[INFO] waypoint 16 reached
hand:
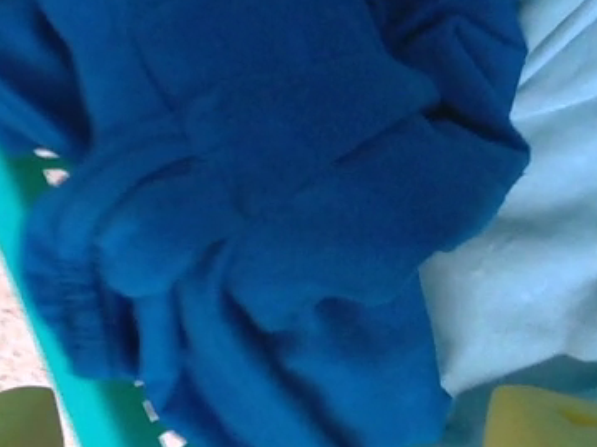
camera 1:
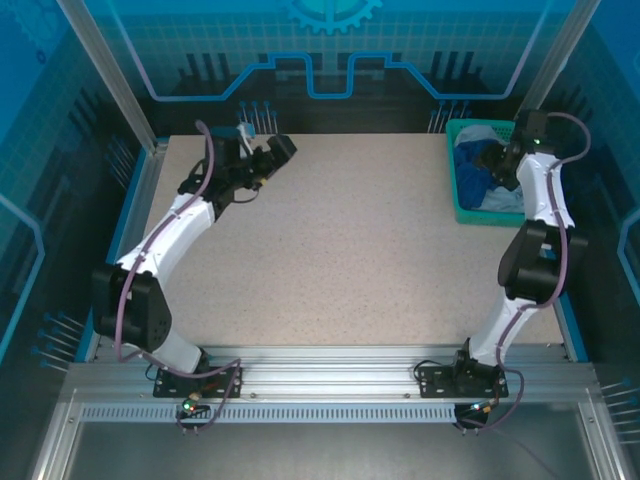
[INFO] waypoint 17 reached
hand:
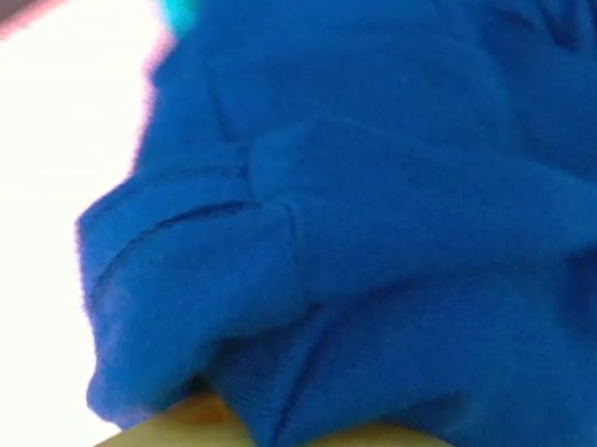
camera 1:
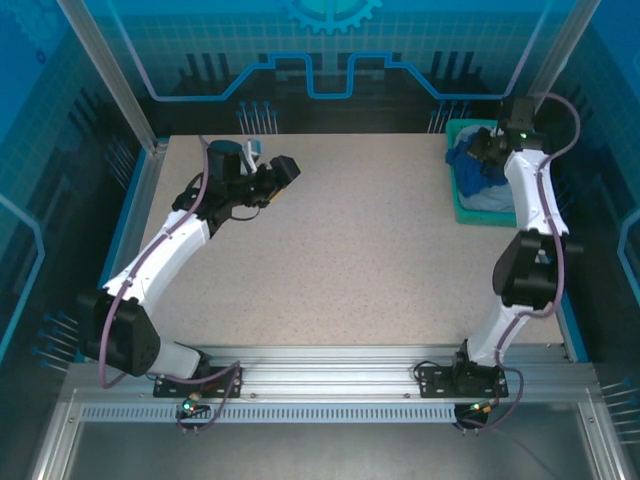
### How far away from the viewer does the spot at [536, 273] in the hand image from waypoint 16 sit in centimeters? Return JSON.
{"estimate_cm": 18.8}

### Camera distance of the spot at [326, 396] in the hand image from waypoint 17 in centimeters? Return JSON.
{"estimate_cm": 7.9}

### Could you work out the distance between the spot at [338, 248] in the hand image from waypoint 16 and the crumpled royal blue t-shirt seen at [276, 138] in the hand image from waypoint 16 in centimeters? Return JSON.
{"estimate_cm": 2.4}

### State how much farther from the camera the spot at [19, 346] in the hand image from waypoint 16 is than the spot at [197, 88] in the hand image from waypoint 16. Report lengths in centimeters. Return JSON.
{"estimate_cm": 17.0}

